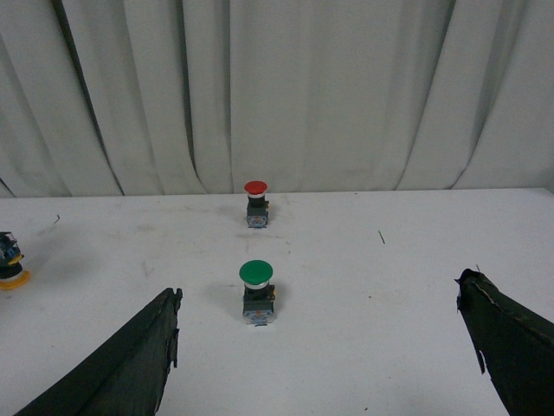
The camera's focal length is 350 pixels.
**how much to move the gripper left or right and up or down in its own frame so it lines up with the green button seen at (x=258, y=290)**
left: 3.1 cm, down: 20.4 cm

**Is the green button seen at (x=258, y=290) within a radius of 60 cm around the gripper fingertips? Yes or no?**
yes

